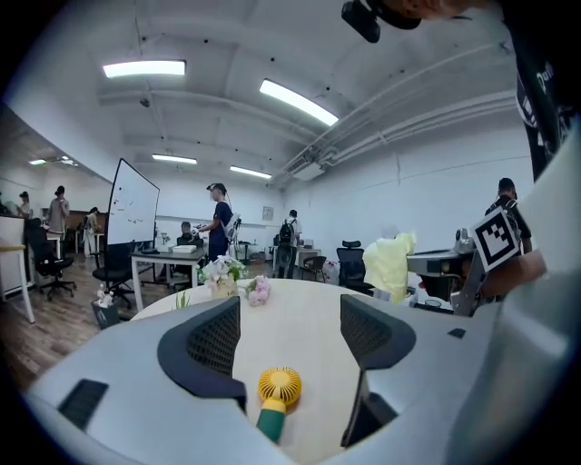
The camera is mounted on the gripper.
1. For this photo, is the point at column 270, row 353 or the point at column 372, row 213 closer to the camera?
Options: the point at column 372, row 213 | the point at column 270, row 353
the point at column 270, row 353
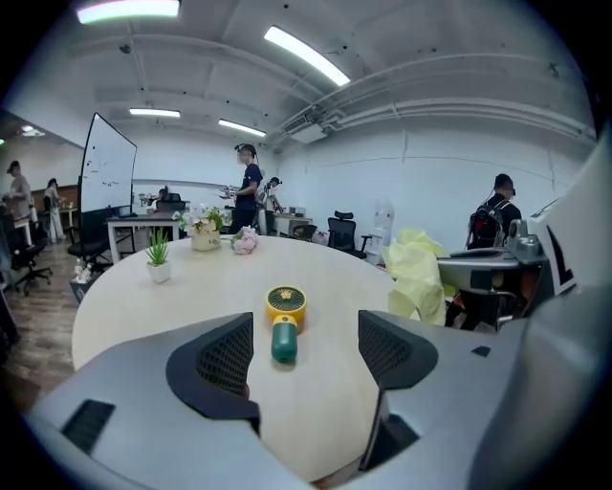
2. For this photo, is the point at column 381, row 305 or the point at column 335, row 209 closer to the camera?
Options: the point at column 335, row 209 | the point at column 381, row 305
the point at column 381, row 305
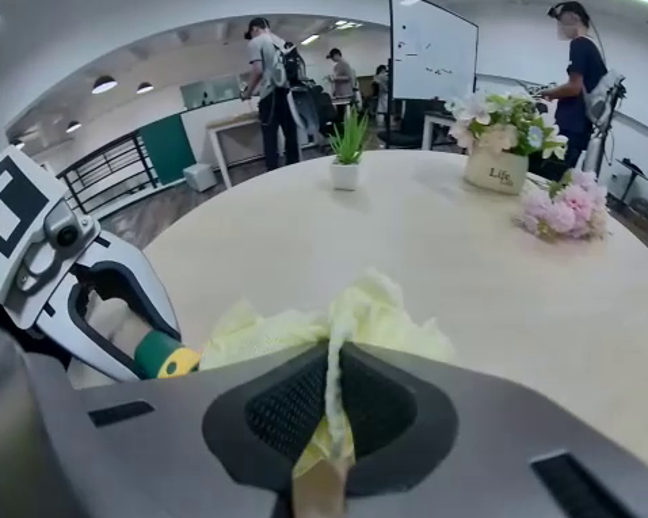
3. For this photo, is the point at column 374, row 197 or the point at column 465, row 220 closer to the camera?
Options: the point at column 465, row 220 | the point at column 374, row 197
the point at column 465, row 220
